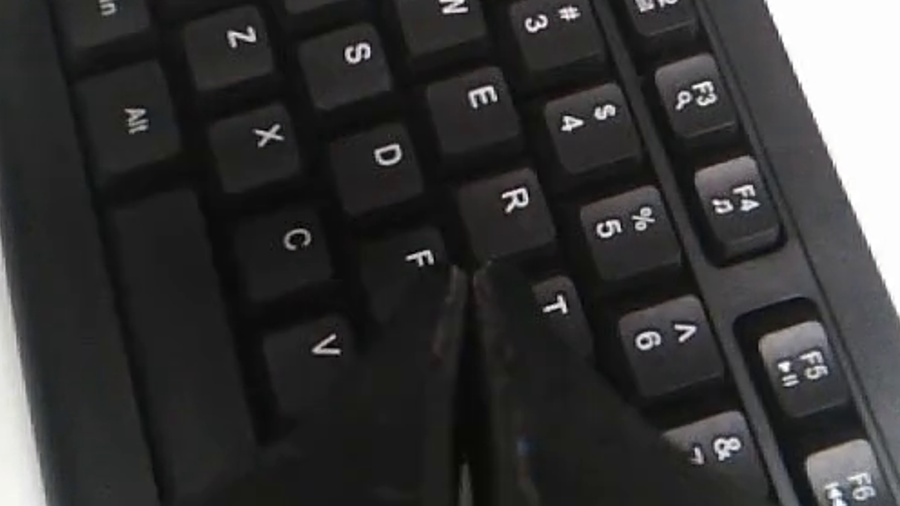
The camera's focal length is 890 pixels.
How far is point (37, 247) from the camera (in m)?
0.158
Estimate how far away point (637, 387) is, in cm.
14.5
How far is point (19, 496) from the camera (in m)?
0.159
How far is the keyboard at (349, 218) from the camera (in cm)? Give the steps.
Real size ≈ 14.4 cm
Endpoints: (10, 274), (821, 141)
Apparent size = √((821 − 10)² + (274 − 141)²) = 822 px
Distance = focal length × real size ÷ apparent size = 890 × 14.4 ÷ 822 = 15.6 cm
